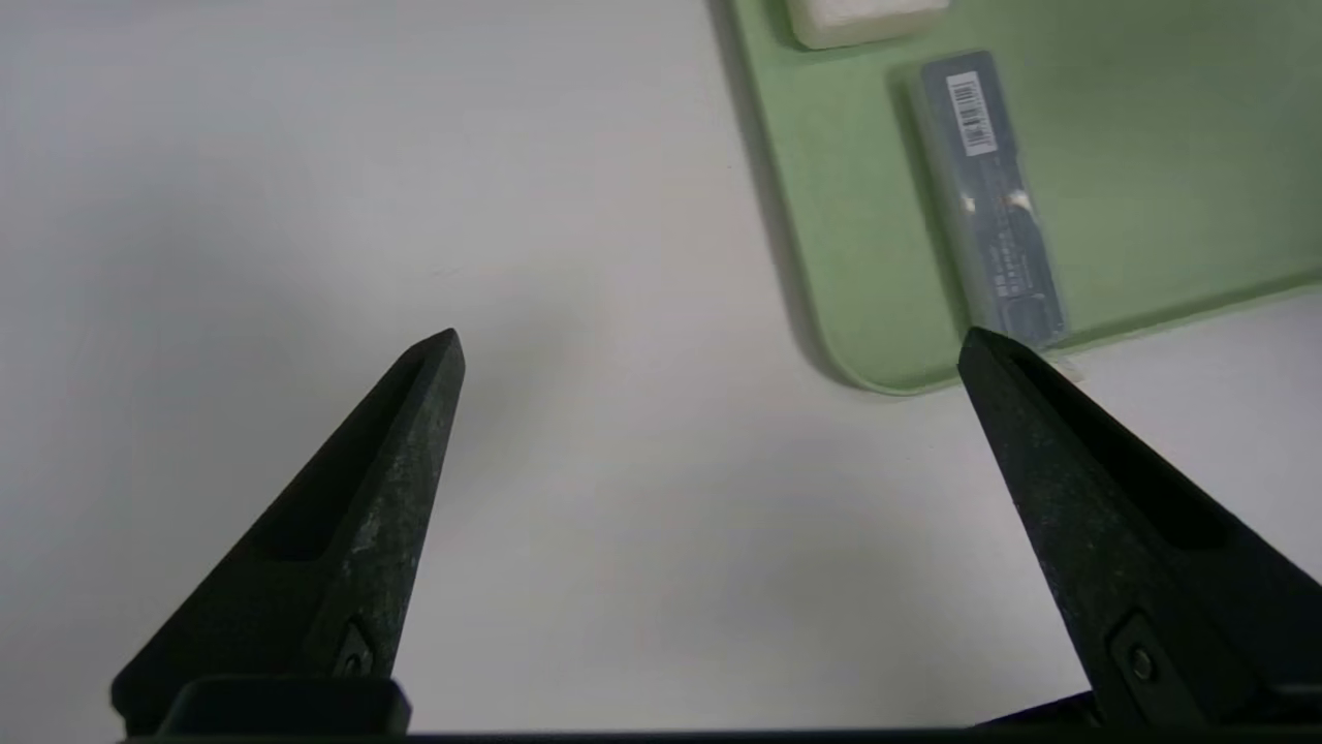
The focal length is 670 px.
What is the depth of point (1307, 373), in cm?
29.3
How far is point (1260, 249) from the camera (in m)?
0.293
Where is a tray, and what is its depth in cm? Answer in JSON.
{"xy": [866, 276], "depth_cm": 28.2}
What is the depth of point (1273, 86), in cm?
29.6
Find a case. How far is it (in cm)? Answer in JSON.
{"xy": [986, 196], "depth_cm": 27.1}
